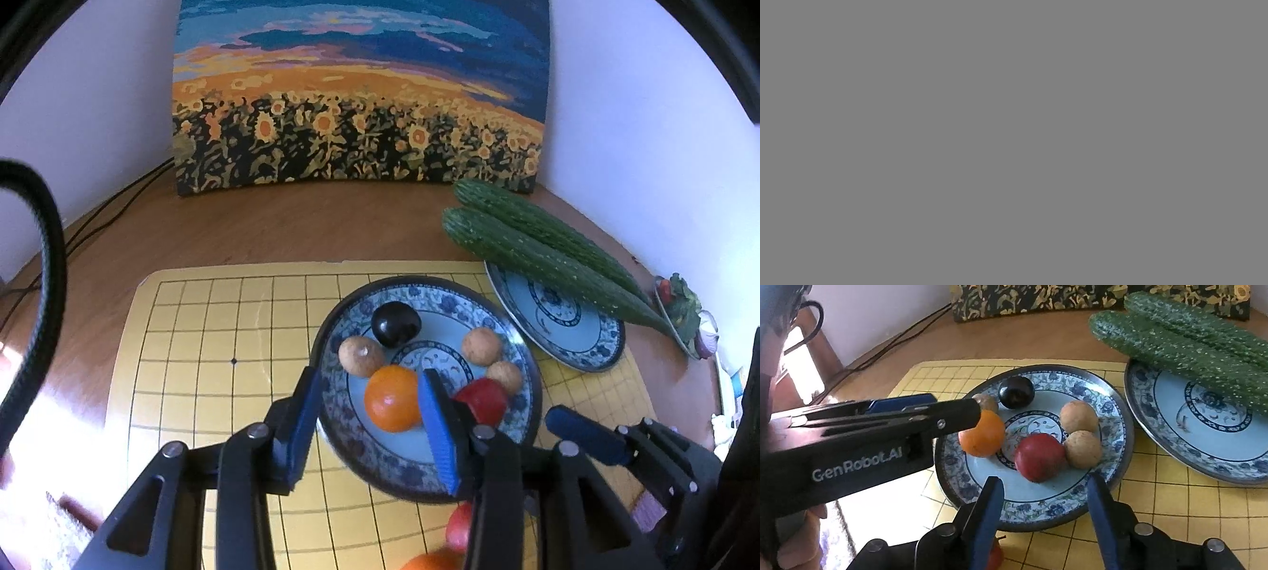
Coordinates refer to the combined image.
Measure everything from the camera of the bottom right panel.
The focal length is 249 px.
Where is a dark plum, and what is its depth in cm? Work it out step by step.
Position in the image: (1016, 392)
Endpoints: (998, 393), (1035, 393)
Size in the image = 1035 - 998 = 37 px
Real size ≈ 3.0 cm
Distance = focal length * real size / size in the image = 249 * 3.0 / 37 = 20.2 cm
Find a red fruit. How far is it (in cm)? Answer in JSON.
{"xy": [1040, 457], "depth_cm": 14.3}
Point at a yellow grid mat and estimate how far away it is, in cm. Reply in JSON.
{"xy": [1188, 531], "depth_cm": 12.3}
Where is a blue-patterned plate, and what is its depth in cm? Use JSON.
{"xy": [1099, 394], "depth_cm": 19.8}
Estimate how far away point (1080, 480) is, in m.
0.156
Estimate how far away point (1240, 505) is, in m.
0.122
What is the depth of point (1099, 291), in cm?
31.8
